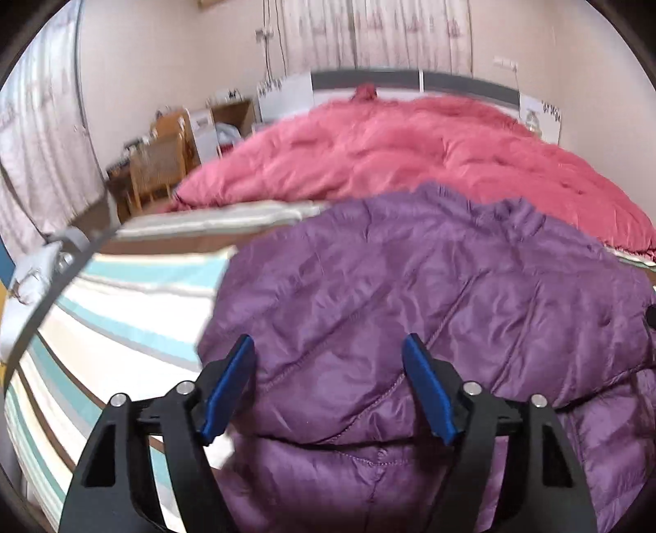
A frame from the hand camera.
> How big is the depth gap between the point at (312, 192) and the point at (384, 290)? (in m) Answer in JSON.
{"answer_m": 0.290}
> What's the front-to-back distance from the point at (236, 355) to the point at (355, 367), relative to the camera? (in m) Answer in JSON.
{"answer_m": 0.026}
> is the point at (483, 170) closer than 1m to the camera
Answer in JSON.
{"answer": true}
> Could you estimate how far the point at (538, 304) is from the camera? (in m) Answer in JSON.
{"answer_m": 0.125}
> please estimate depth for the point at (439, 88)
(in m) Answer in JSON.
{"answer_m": 1.496}
